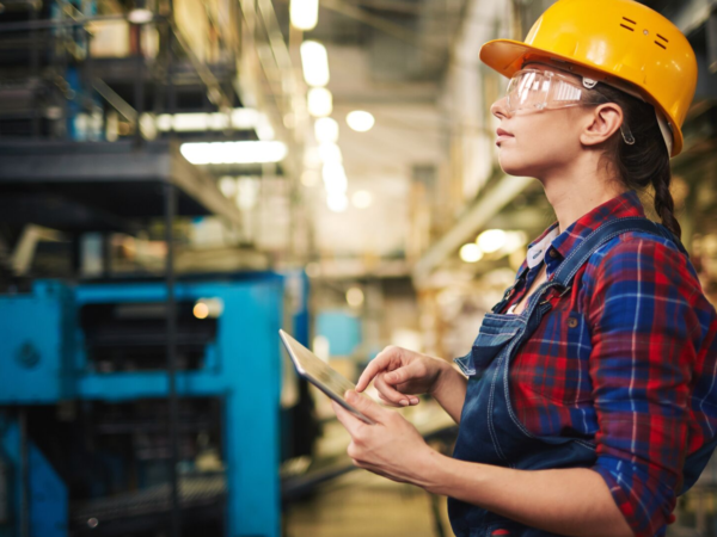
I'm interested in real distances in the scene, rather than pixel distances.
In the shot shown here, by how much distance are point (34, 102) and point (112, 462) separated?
259cm

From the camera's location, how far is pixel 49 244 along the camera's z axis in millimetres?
5785

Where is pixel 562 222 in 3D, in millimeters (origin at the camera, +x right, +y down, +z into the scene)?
(486, -110, 1465)

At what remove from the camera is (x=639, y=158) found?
141 centimetres

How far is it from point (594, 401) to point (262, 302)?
2907 millimetres

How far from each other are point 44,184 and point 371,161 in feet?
69.7

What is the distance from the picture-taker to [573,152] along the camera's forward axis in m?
1.38

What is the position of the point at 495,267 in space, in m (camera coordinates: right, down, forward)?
(3.77, -0.02, 16.94)

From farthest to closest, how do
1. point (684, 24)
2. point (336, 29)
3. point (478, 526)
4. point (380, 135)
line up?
point (380, 135) > point (336, 29) > point (684, 24) > point (478, 526)

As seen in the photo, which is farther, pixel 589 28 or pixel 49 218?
pixel 49 218

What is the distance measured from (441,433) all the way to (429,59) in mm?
17399

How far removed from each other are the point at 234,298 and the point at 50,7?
3.04 meters

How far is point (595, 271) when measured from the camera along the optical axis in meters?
1.17

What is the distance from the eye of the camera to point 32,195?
394 centimetres

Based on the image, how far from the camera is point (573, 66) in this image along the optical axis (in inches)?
56.4

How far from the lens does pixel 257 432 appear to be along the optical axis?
3.87 m

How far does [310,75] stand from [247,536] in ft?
24.5

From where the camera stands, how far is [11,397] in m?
3.46

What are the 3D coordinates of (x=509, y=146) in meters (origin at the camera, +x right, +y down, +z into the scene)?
(0.35, -0.29, 1.44)

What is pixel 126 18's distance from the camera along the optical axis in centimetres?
316

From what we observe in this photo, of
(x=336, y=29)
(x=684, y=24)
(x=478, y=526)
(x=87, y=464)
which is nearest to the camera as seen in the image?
(x=478, y=526)

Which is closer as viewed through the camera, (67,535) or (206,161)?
(67,535)
